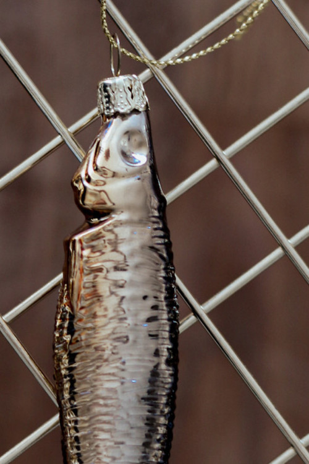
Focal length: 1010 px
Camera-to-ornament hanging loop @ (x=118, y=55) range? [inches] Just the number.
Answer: 9.9
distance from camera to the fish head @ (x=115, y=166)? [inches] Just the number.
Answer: 9.4
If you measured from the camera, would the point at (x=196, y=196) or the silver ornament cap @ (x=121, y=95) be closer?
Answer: silver ornament cap @ (x=121, y=95)
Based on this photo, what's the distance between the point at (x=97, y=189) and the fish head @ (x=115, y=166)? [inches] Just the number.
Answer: 0.3
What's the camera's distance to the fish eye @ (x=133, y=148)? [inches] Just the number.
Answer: 9.5
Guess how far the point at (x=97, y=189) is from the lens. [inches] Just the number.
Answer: 9.4
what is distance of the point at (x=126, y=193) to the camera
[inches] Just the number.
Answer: 9.4
